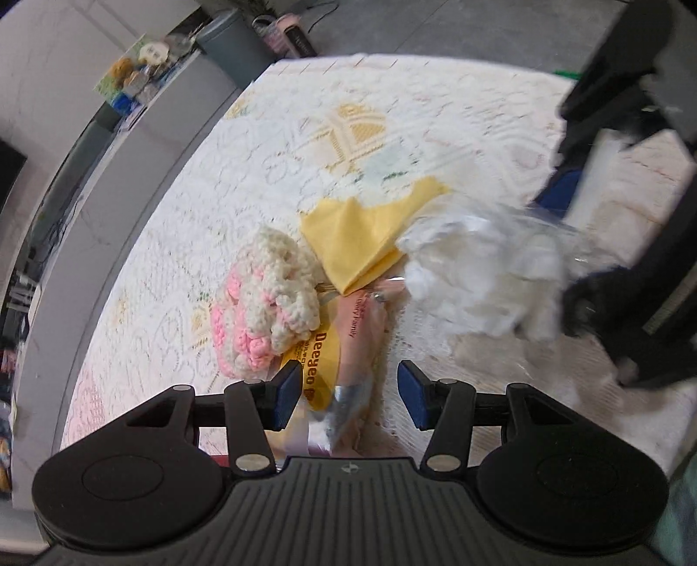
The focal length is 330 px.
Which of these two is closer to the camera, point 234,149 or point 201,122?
point 234,149

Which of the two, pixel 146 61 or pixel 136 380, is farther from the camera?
pixel 146 61

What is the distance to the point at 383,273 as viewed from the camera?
0.18 metres

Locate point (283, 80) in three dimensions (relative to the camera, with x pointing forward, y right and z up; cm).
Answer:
(34.1, -8.7, 27.0)

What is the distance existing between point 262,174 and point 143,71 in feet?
4.92

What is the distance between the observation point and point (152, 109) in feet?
3.49

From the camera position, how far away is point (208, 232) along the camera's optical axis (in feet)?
0.93

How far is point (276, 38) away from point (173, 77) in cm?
51.1

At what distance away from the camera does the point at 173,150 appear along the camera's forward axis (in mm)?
1242

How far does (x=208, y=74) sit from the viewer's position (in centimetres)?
116.8

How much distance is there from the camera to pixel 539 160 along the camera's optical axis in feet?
0.56

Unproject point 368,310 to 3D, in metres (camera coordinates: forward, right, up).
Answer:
(0.166, 0.009, -0.008)

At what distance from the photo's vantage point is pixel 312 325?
167 millimetres

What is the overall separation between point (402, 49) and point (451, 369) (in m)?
1.18

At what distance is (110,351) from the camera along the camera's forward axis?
306 mm

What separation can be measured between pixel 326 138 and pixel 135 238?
134.9 centimetres

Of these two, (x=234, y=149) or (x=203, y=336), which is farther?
(x=234, y=149)
